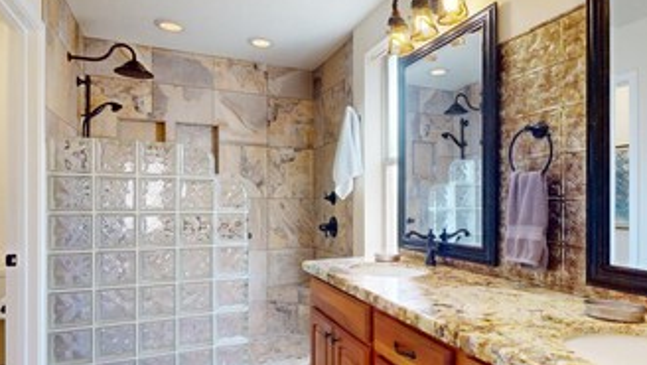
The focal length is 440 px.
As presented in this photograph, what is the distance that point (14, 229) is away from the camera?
2.21 meters

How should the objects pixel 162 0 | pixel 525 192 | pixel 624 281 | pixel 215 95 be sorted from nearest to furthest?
pixel 624 281 < pixel 525 192 < pixel 162 0 < pixel 215 95

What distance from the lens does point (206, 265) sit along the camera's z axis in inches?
107

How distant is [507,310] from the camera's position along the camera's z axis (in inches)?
44.9

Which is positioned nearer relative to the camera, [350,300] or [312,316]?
[350,300]

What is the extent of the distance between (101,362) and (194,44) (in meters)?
2.28

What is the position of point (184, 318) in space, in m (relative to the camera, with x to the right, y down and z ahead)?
(-0.80, 0.82, 2.66)

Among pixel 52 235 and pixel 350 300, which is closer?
pixel 350 300

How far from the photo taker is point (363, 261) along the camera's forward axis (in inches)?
94.9

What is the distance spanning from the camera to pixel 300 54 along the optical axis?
11.9ft

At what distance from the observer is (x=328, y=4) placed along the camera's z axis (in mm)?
2705

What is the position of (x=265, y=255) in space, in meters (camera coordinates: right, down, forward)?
(-0.47, 0.64, 3.81)

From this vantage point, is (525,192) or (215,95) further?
(215,95)

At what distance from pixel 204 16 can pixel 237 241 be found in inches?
57.8

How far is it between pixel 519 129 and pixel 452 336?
0.92 metres

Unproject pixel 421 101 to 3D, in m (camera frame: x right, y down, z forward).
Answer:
(0.51, -0.40, 2.20)

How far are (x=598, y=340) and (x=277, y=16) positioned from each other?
2.59 m

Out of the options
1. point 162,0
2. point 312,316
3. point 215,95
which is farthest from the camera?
point 215,95

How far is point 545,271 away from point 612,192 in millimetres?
359

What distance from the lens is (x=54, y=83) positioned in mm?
2573

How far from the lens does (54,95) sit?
2.57 m

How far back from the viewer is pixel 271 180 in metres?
3.87

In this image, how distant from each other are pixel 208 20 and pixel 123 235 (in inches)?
58.8
